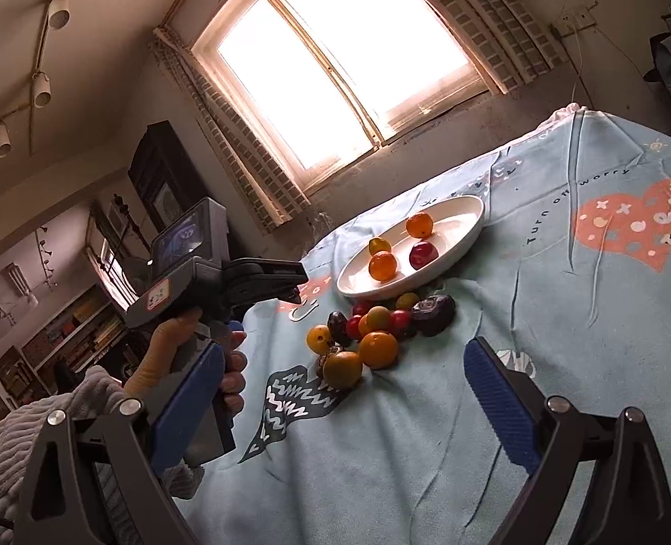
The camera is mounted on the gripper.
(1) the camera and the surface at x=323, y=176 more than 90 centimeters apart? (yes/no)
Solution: Yes
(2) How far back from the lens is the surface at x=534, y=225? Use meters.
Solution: Approximately 0.302 meters
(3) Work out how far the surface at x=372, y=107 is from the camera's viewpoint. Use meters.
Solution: Approximately 1.177 meters
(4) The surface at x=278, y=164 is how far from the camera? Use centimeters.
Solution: Approximately 140.6 centimeters
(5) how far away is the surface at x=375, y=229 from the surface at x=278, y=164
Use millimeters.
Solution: Approximately 912 millimeters
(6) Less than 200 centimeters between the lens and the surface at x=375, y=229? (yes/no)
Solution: Yes
